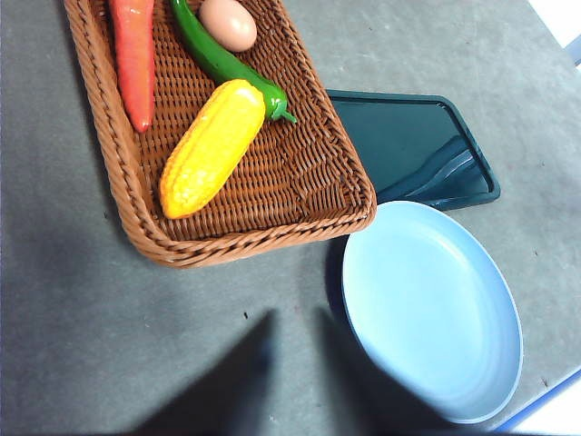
Cropping in from just one edge, from which edge, top or bottom, would the corn survive longer than the tan egg at (224, 18)?
=> top
If this photo were rotated 180 degrees, which would then sit nearer the bottom edge, the tan egg at (224, 18) or the corn?
=> the tan egg
